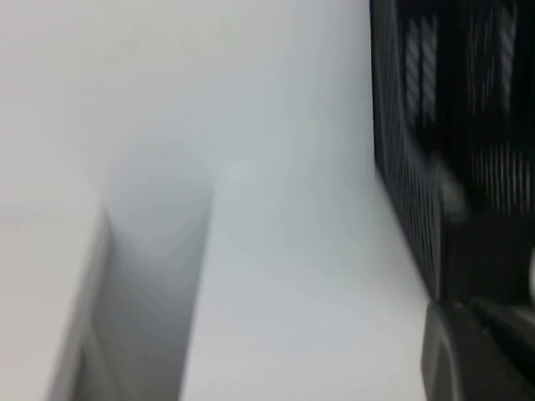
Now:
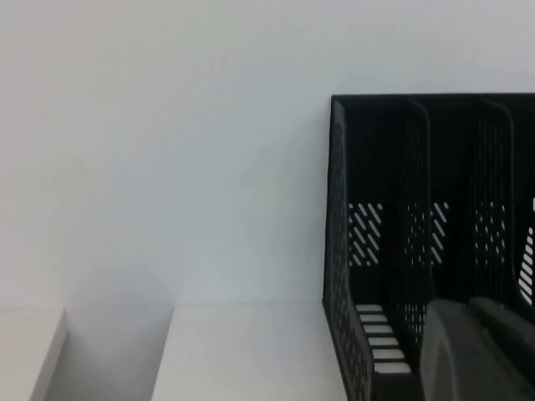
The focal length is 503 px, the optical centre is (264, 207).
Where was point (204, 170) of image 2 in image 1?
[226, 24]
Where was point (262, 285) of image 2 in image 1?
[305, 154]
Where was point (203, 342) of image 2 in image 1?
[249, 216]
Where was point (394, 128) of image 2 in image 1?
out of view
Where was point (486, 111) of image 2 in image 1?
out of view
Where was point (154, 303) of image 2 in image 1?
[194, 186]
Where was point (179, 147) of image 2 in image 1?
out of view
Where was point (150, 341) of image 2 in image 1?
[195, 226]
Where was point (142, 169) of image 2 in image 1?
[157, 32]
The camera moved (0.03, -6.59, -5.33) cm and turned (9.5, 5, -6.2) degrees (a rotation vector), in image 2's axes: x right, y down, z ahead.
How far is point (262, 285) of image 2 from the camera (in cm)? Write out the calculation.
In image 1: (305, 154)
Lens distortion: small
Corrected for the turn = (305, 154) rotated by (-9.5, -5, 6.2) degrees = (262, 240)
Shift in y = 240 − 285 = -45 px
Pixels from centre = 240 − 207 = 33 px
Depth = (focal length × move down − pixels from centre × move ahead) / shift = (503 × (-6.59) − 33 × (-5.33)) / (-45) = (-3314.77 − (-175.89)) / (-45) = -3138.88 / (-45) = 69.8 cm
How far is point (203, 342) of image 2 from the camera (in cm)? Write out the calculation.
In image 1: (249, 216)
Lens distortion: small
Corrected for the turn = (249, 216) rotated by (-9.5, -5, 6.2) degrees = (199, 297)
Shift in y = 297 − 342 = -45 px
Pixels from centre = 297 − 207 = 90 px
Depth = (focal length × move down − pixels from centre × move ahead) / shift = (503 × (-6.59) − 90 × (-5.33)) / (-45) = (-3314.77 − (-479.7)) / (-45) = -2835.07 / (-45) = 63.0 cm
